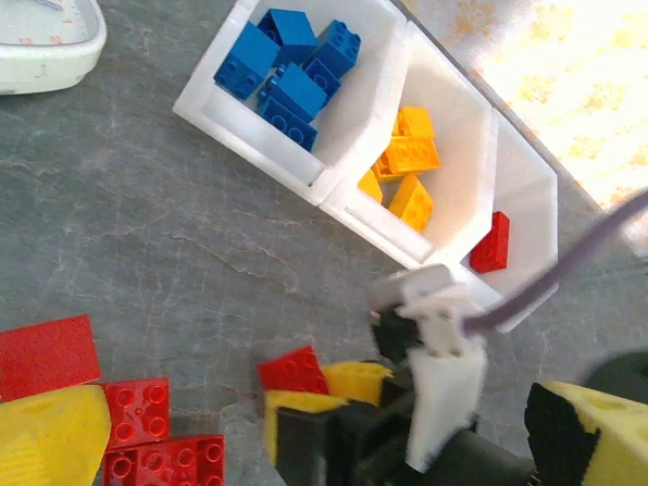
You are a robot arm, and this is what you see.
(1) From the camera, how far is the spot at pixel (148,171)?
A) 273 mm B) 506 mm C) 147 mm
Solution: A)
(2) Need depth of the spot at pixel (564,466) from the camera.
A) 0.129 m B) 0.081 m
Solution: B)
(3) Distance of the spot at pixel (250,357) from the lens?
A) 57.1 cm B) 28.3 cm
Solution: B)
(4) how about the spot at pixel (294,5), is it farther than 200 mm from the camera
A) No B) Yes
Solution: B)
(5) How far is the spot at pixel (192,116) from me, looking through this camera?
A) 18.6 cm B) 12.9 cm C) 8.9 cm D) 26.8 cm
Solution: D)
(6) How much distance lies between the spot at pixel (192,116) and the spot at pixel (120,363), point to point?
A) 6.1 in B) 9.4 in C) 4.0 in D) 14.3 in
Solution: A)
